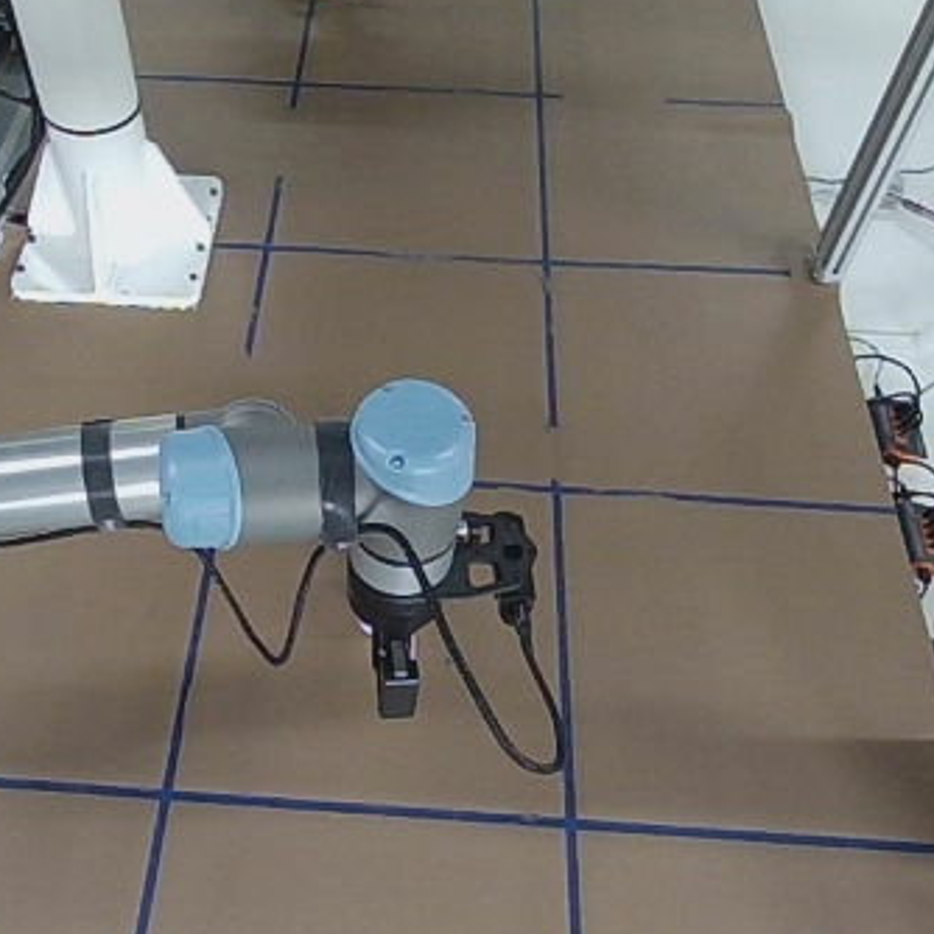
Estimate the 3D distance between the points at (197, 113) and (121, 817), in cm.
114.8
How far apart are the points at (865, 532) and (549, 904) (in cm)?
58.6
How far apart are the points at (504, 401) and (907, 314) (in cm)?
70.3
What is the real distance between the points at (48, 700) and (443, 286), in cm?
76.7
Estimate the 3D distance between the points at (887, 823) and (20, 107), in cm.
129.2
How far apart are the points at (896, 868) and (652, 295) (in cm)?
79.4
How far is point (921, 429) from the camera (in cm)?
138.0
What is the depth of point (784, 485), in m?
1.24
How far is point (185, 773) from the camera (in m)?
1.04
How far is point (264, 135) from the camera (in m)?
1.64
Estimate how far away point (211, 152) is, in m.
1.61
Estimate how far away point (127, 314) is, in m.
1.40
